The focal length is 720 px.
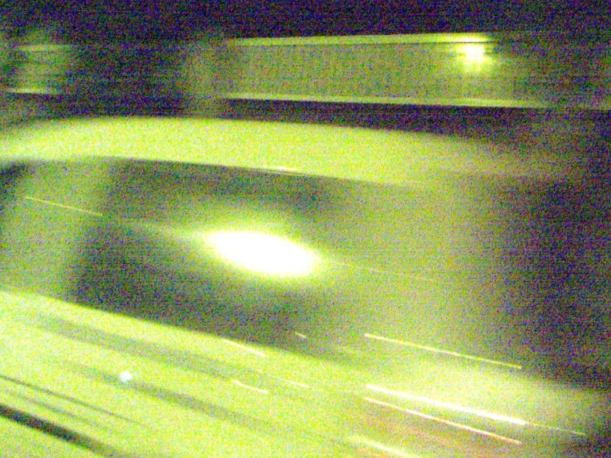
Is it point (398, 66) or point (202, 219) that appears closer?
point (202, 219)

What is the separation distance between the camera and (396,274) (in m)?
1.99

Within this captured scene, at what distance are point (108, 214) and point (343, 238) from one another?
96 cm

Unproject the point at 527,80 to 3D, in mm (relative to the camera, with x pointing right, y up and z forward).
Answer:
(1916, 1229, 6027)

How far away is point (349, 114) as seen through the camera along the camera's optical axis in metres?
6.88

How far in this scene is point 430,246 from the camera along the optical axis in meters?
1.98

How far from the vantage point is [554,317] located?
2.30m

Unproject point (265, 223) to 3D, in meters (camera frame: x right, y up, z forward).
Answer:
(-0.12, 0.02, 2.23)

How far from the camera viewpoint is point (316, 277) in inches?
81.8

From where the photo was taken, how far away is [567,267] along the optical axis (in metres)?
2.45

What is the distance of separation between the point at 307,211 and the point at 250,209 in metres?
0.20

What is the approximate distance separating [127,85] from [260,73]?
2032 mm

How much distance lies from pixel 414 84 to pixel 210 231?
4.59 meters

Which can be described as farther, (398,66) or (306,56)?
(306,56)

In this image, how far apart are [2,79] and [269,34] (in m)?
4.18

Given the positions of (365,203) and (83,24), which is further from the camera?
(83,24)

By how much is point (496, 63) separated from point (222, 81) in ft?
11.6

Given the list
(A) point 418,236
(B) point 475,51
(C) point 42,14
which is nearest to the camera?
(A) point 418,236

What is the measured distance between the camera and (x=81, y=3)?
856 cm

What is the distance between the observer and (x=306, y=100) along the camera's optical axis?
23.9 ft

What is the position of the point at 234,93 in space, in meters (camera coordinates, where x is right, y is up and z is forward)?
(-0.76, 1.43, 7.87)

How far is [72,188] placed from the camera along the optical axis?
279 cm

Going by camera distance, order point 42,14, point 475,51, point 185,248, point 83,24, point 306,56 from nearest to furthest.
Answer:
1. point 185,248
2. point 475,51
3. point 306,56
4. point 83,24
5. point 42,14
